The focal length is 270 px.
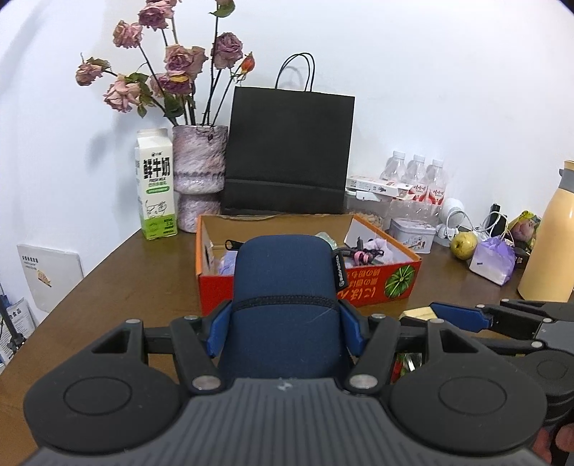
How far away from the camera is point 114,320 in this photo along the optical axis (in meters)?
0.29

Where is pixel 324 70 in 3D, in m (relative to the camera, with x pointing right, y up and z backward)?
(0.095, 0.412, -0.557)

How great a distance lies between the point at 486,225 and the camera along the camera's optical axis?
2.280 ft

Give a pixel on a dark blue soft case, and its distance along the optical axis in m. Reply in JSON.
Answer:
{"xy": [286, 286], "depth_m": 0.137}

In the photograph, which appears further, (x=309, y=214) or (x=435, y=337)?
(x=309, y=214)

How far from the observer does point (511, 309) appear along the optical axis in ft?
0.48

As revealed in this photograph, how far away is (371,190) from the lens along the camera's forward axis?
1.815 feet

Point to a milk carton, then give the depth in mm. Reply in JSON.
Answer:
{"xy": [155, 189], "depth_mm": 502}

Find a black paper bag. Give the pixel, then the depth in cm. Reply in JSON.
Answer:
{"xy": [290, 154], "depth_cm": 53.2}

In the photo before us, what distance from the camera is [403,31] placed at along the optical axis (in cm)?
50.0

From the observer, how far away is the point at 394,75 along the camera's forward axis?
555 mm

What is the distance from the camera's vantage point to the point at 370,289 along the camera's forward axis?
0.37 m

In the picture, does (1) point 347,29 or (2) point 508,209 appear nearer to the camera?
(1) point 347,29

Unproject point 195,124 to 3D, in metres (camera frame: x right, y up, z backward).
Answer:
(-0.191, 0.240, -0.505)

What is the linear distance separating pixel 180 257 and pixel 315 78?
0.51 m

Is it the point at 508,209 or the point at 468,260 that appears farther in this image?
the point at 508,209

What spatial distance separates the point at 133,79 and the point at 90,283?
0.38 metres

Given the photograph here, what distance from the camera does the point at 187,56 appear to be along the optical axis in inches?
14.12

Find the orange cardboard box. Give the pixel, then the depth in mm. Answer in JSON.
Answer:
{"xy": [380, 283], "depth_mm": 366}

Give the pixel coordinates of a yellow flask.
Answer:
(552, 237)

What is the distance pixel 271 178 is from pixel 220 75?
0.30 meters

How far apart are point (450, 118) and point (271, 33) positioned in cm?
53.0
